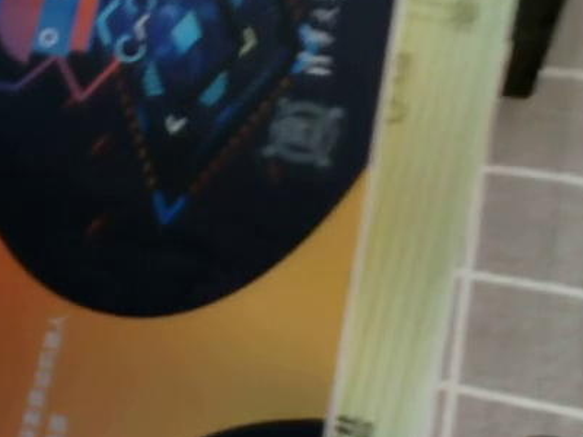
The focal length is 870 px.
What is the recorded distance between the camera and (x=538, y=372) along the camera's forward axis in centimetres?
29.6

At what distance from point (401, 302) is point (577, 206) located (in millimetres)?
146

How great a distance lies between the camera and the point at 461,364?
298mm

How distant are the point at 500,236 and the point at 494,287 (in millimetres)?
18

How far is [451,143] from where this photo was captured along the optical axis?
0.656ft

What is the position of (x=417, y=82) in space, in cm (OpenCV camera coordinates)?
(2.9, -3.1, 20.5)

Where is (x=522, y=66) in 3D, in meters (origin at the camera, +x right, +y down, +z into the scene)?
(0.075, -0.049, 0.297)

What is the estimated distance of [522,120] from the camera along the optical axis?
32.5 cm

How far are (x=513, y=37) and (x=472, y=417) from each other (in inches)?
4.78

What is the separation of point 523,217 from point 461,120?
0.121 metres

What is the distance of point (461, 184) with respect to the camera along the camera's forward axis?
7.76 inches

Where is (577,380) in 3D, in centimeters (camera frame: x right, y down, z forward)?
(9.3, 5.3, 29.4)

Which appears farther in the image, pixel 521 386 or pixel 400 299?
pixel 521 386

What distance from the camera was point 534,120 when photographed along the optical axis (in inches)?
12.79

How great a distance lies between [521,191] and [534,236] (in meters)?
0.017

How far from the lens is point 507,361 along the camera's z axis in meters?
0.297

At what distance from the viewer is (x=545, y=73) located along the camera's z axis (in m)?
0.331

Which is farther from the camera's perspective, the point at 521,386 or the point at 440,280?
the point at 521,386

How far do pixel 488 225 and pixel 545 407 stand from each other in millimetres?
64

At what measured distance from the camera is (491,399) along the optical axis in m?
0.294
